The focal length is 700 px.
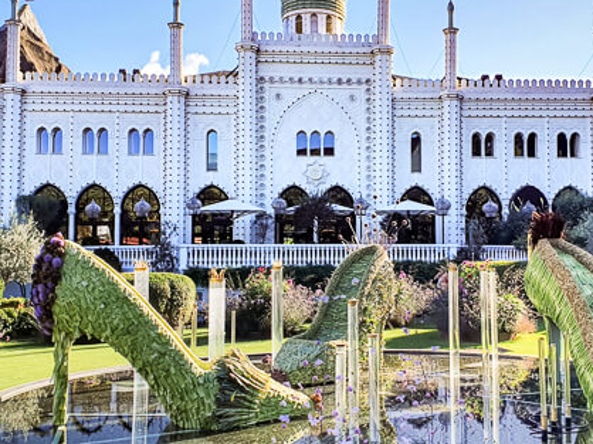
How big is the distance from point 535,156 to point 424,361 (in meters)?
27.1

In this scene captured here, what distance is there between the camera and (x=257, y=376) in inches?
277

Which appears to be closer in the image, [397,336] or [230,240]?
[397,336]

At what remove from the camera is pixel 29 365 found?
1202 centimetres

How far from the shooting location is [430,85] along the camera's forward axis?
35.3 metres

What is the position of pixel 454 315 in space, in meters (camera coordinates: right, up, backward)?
(1.98, -1.17, -8.69)

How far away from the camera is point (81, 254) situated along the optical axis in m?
6.37

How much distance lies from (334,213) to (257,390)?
24961mm

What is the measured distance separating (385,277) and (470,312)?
5.99 m

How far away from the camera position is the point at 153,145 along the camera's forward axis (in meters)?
34.9

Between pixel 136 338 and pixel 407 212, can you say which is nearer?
pixel 136 338

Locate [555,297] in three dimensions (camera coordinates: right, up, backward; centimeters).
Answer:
(270, -78, -716)

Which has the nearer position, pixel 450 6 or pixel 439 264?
pixel 439 264

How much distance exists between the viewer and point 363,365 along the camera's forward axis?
10492 mm

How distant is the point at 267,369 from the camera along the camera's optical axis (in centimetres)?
1037

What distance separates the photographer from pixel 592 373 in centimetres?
665

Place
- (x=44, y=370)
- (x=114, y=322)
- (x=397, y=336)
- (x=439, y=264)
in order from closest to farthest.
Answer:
(x=114, y=322), (x=44, y=370), (x=397, y=336), (x=439, y=264)

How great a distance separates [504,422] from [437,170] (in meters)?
28.5

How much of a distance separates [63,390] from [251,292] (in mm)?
10484

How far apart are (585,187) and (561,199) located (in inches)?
85.5

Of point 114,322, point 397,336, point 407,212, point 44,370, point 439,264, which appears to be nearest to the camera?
point 114,322

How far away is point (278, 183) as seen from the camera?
111 feet

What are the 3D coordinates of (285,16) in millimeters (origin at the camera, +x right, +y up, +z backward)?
(-547, 11019, -37541)
